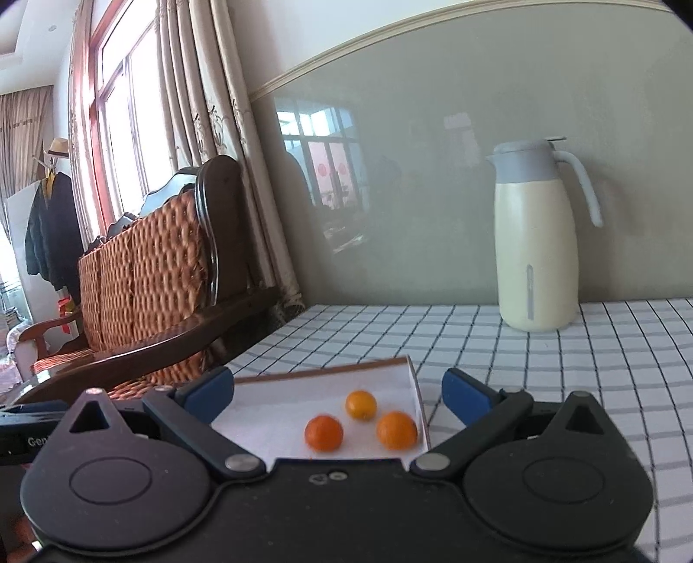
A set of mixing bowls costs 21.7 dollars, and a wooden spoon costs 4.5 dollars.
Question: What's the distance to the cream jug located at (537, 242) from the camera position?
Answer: 0.366m

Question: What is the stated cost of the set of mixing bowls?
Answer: The set of mixing bowls costs 21.7 dollars.

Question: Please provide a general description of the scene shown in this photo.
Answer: The photo shows a room in which a table with a checked covering holds a cream jug and a shallow white box containing three round orange items. A wooden bench with a brown tufted back stands to the left, near a tall window with curtains. The dark jaws of a gripper with blue pads appear in the foreground.

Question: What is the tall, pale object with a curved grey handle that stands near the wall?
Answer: It is a jug with a grey top.

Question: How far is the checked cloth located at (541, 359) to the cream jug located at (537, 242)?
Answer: 0.152m

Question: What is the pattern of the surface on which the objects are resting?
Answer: The objects are resting on a white surface with a dark checked pattern.

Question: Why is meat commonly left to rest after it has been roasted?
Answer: Resting allows the meat to retain more of its juices when it is carved.

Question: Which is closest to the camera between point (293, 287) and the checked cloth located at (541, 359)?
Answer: The checked cloth located at (541, 359)

